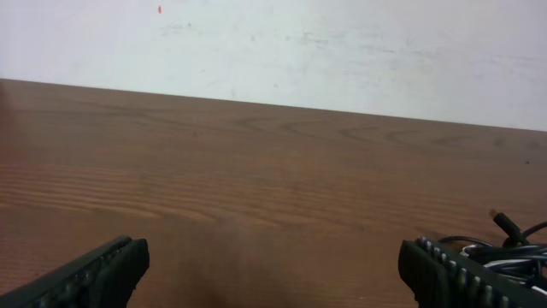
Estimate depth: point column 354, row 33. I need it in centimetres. ~54.0 cm
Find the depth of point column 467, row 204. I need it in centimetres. ~39.3 cm
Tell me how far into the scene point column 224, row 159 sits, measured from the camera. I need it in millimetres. ~423 mm
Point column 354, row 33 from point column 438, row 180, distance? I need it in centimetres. ~31.2 cm
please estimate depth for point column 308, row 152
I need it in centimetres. ~46.6 cm
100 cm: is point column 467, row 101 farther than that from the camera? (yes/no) No
